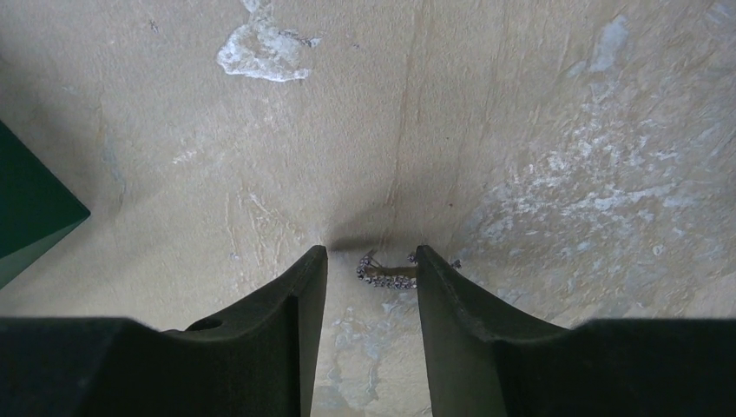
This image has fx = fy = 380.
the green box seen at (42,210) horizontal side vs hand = left
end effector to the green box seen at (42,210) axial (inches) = 0.5
